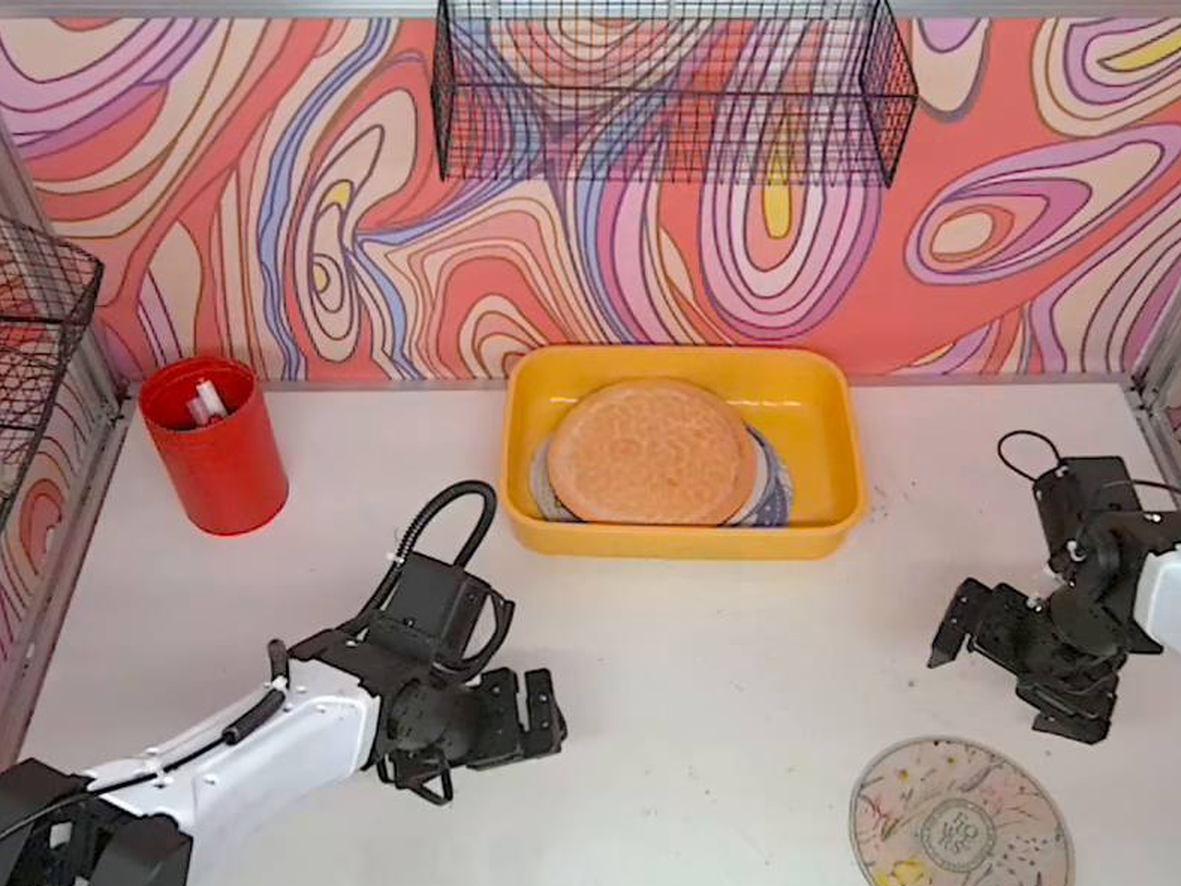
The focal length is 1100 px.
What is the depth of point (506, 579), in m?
1.103
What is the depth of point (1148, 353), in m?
1.239
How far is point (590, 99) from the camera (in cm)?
102.4
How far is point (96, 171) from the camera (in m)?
1.057
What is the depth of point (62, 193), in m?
1.071
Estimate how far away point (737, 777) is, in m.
0.936
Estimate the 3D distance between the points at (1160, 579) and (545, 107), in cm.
67.5
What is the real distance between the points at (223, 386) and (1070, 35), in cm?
84.0
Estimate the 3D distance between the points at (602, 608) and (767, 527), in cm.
18.5
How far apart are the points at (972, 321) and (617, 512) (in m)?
0.465
